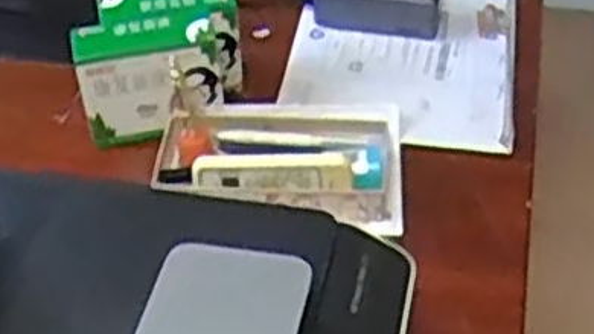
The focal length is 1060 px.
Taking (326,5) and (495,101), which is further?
(326,5)

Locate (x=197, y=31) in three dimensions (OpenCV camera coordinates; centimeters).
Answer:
(-9.0, -12.2, 96.4)

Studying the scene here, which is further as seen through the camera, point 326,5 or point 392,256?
point 326,5

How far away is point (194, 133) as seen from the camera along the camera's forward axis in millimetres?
976

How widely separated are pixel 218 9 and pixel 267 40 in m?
0.162

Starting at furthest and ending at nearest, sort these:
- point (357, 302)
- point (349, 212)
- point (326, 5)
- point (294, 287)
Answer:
1. point (326, 5)
2. point (349, 212)
3. point (357, 302)
4. point (294, 287)

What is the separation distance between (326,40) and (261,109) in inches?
6.88

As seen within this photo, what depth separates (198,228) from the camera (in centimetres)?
67.8

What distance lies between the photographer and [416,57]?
112.0 cm

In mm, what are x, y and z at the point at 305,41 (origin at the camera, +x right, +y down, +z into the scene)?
(9, -135, 1151)

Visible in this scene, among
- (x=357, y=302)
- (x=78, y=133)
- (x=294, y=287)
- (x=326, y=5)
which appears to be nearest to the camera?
(x=294, y=287)

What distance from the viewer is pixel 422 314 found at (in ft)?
2.810

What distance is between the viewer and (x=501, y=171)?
969 mm

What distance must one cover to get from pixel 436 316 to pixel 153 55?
0.332m

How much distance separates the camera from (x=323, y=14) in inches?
45.44

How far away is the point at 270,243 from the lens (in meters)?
0.669

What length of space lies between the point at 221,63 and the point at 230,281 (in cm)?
44.1

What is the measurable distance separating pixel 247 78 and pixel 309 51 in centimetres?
7.7

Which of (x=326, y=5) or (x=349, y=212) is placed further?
(x=326, y=5)

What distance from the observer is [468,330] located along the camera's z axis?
2.762ft

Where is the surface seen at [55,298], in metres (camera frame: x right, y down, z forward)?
(-0.148, 0.081, 0.665)

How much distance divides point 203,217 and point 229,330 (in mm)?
115

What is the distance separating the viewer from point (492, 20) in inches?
45.42
